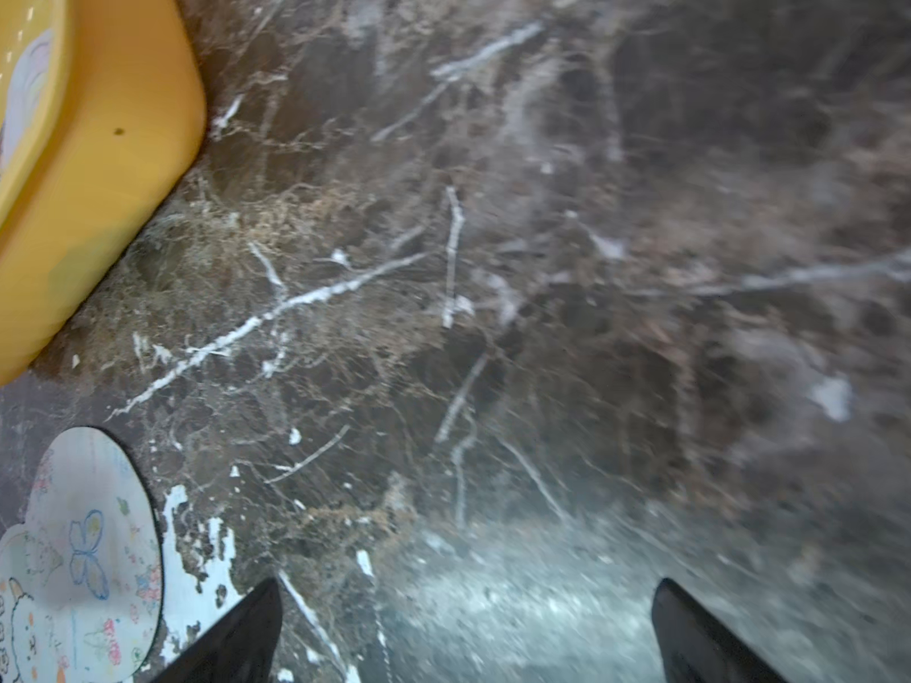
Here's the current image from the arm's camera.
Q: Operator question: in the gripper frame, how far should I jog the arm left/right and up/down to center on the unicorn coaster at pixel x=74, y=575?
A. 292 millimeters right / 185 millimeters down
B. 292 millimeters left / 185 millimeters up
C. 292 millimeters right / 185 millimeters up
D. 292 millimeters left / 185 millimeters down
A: D
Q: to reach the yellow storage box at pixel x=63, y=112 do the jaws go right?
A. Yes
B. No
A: B
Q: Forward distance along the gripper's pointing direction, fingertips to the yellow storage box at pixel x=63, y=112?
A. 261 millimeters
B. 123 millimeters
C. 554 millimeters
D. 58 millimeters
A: B
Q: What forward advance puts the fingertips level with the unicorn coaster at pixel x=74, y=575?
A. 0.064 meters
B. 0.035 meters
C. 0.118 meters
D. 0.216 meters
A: C
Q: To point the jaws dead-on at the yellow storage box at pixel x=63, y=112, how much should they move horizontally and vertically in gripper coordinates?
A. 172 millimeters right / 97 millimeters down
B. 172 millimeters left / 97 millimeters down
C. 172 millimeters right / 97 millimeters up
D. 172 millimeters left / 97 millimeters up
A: D
